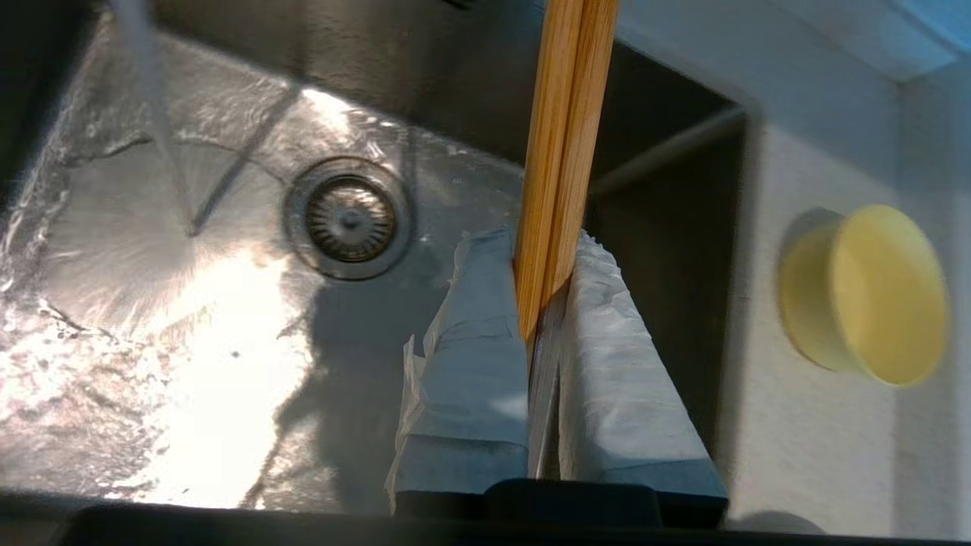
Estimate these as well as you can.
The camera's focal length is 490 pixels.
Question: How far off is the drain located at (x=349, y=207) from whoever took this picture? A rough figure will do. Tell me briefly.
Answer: In camera coordinates, the drain located at (x=349, y=207) has a depth of 48 centimeters.

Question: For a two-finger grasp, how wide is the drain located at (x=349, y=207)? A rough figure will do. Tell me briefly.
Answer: The estimated width of the drain located at (x=349, y=207) is 11 centimeters.

